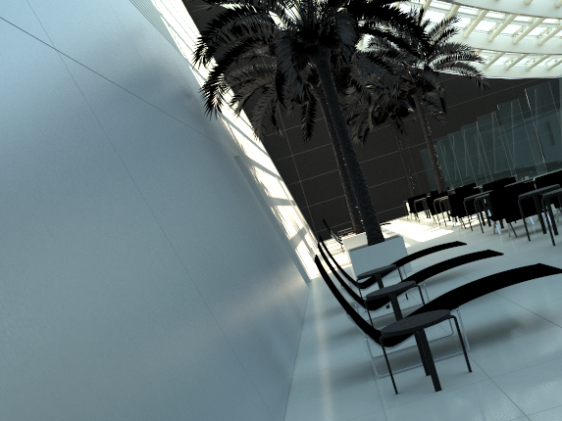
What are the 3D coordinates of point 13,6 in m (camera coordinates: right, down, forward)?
(-1.76, -1.32, 5.95)

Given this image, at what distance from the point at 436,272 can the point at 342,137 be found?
630cm

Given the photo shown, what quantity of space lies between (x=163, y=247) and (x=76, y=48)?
2.16 meters

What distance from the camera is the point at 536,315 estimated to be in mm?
7890

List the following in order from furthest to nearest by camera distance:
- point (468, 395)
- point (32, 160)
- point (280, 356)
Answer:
point (280, 356) > point (468, 395) > point (32, 160)

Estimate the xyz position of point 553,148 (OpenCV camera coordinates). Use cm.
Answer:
(565, -128, 1777)

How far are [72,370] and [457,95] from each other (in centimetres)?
3833

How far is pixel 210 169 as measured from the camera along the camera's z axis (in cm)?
1209

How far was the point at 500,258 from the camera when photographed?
42.7 ft

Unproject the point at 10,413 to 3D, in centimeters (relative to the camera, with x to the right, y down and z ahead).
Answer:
(-83, 62, 260)

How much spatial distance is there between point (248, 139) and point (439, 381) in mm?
22744

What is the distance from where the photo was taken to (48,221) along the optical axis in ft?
13.2

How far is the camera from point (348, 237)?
2125 centimetres

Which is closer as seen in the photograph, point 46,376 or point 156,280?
point 46,376

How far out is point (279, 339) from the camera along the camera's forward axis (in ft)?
30.1

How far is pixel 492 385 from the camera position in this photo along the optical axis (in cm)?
592

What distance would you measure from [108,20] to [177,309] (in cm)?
591

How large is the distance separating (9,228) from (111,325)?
75 cm

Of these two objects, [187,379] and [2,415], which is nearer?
[2,415]

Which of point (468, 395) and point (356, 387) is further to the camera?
point (356, 387)

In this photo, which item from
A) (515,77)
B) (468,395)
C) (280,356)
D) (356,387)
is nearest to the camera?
(468,395)

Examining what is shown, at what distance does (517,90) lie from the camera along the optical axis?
131 ft

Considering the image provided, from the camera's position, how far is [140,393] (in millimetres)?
3852
